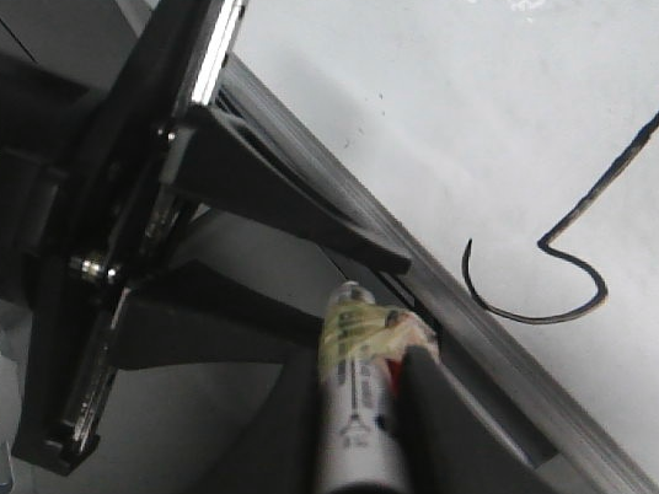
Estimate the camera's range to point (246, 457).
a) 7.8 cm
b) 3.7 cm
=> a
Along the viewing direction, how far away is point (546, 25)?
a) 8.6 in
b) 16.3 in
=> a
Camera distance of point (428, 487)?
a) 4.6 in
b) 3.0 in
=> b
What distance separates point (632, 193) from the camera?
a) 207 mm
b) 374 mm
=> a
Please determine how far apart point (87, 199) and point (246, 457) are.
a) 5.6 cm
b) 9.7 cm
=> b
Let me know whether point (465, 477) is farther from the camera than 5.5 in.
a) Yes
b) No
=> b
